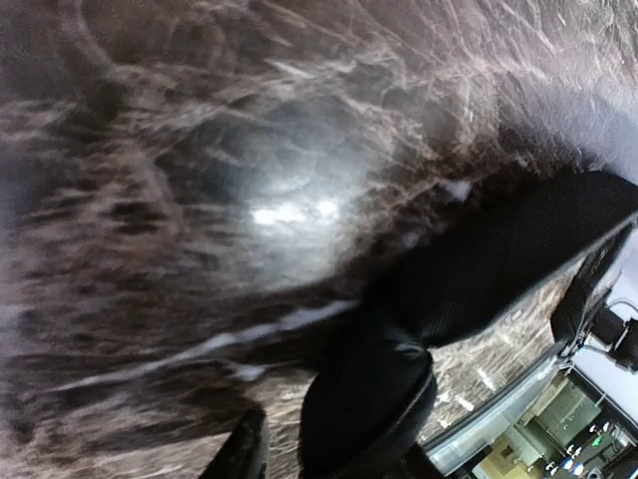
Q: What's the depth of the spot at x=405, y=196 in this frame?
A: ~7.5cm
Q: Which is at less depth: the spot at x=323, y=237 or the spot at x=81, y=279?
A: The spot at x=81, y=279
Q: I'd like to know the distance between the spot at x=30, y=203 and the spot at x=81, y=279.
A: ~1.6cm
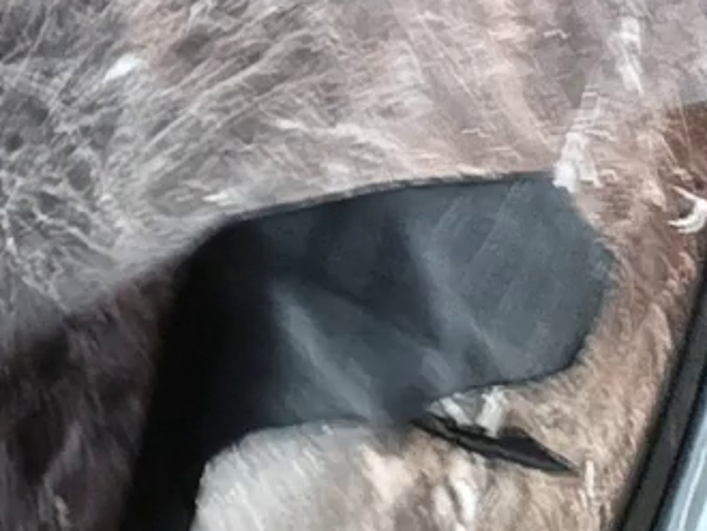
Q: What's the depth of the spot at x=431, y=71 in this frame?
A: ~24.0cm
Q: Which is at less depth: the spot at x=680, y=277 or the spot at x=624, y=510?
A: The spot at x=624, y=510
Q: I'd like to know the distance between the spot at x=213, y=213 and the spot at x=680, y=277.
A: ~26.7cm
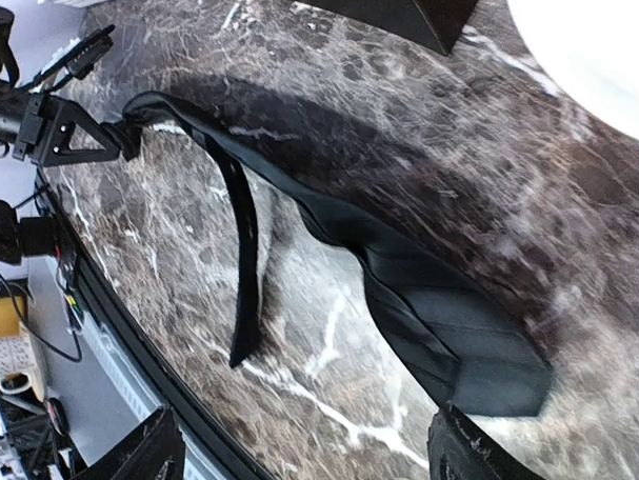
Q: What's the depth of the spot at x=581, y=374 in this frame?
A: ~14.0cm
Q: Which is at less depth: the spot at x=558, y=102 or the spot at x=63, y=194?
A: The spot at x=558, y=102
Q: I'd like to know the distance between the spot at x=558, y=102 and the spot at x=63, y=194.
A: ~60.0cm
